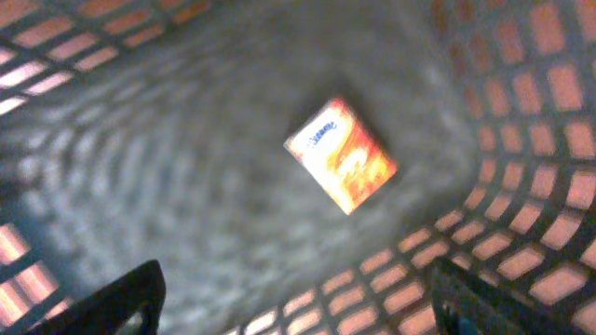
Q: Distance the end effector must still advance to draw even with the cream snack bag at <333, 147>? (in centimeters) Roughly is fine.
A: Approximately 14 centimeters.
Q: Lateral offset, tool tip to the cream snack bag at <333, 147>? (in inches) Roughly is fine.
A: Around 1 inch to the right.
